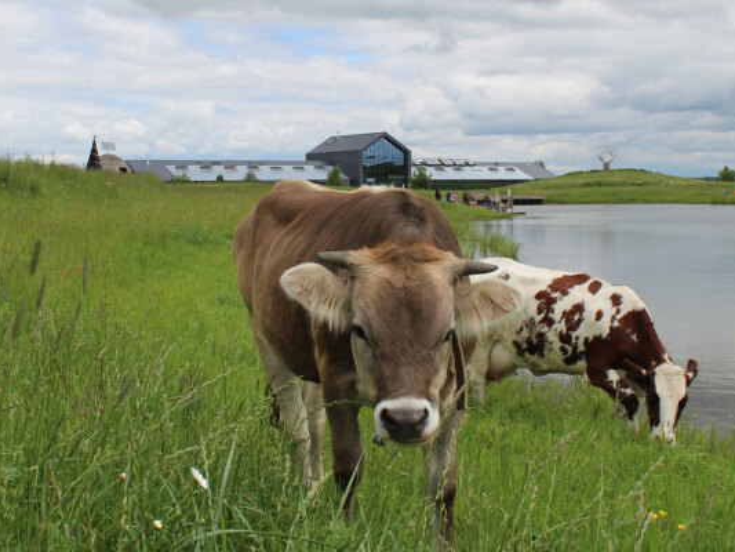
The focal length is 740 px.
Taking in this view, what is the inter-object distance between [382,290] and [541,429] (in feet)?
10.8

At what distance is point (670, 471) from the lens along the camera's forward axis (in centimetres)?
494

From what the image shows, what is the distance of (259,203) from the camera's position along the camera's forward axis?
5.41 m

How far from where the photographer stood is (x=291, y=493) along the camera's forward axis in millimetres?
2501

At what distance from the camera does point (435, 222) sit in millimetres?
3728

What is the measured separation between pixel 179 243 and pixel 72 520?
500 inches

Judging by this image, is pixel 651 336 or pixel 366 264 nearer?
pixel 366 264

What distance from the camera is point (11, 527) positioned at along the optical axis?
201 cm

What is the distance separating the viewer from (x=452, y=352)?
10.7ft

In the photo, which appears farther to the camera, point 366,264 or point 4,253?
point 4,253

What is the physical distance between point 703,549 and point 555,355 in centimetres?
390

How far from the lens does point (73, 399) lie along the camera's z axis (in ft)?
9.03

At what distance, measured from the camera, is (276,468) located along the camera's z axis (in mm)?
2606

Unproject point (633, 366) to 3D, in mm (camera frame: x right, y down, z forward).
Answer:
(2423, 822, 6724)

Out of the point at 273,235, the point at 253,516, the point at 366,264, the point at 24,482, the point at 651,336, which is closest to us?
the point at 24,482

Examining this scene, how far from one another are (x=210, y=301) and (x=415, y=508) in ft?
24.0

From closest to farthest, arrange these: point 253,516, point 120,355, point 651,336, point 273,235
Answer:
1. point 253,516
2. point 120,355
3. point 273,235
4. point 651,336

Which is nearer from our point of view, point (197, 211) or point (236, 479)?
point (236, 479)

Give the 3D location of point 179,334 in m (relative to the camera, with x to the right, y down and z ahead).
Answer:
(-1.79, 0.56, 7.06)

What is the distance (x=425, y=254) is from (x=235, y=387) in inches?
108

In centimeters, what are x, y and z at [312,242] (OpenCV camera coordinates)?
(-31, -19, 422)

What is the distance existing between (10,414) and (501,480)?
267 cm

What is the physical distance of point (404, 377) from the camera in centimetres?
283
